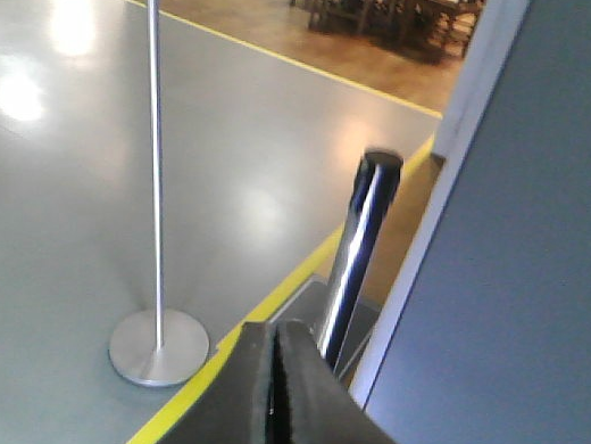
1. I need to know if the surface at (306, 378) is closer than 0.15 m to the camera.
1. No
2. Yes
2. Yes
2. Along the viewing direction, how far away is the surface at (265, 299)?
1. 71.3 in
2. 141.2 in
1. 71.3 in
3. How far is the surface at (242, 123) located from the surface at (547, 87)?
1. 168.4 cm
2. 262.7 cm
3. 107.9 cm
2. 262.7 cm
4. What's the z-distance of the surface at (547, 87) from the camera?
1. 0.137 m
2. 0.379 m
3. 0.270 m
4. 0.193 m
2. 0.379 m
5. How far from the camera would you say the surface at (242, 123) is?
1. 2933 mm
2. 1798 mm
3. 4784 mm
1. 2933 mm
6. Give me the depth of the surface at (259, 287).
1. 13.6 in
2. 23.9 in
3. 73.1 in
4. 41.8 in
3. 73.1 in
